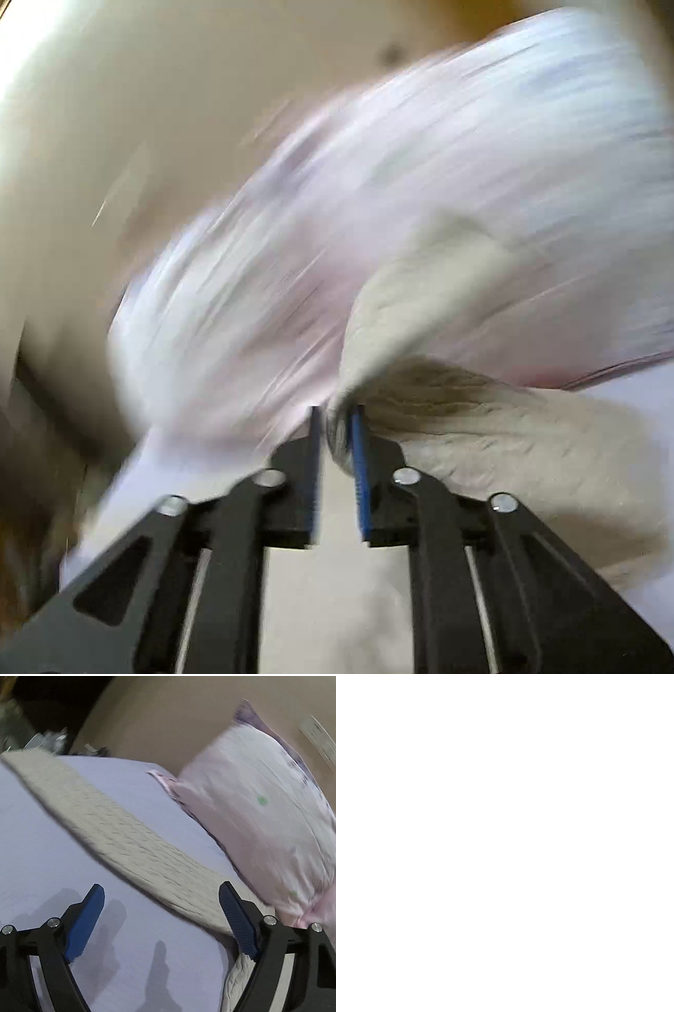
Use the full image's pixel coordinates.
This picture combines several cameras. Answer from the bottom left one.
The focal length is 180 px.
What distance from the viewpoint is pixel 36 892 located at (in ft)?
0.346

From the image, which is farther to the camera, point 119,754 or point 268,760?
point 119,754

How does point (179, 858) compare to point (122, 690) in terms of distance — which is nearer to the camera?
point (179, 858)

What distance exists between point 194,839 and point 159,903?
183 mm

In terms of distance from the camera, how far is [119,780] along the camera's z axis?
0.306 m

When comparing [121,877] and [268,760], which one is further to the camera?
[268,760]

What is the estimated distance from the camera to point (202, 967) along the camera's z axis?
159mm

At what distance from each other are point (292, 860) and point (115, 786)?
41.1cm

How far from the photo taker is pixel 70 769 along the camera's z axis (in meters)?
0.211

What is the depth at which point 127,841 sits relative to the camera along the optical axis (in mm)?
195

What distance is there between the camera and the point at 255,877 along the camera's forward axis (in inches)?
14.84

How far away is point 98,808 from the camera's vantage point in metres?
0.199

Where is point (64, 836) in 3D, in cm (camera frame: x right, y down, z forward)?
(-10.2, -0.7, 15.6)

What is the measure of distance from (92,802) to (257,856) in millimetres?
344

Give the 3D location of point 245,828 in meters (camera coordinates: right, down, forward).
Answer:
(0.168, -0.034, 0.361)

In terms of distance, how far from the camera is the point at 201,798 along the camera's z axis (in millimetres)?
391

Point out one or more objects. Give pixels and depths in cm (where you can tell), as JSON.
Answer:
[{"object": "pink patterned pillow", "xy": [279, 824], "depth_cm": 34.0}, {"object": "beige headboard", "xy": [221, 708], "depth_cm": 47.4}, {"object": "lilac sheet", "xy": [3, 835]}]

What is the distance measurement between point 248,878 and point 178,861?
9.46 inches
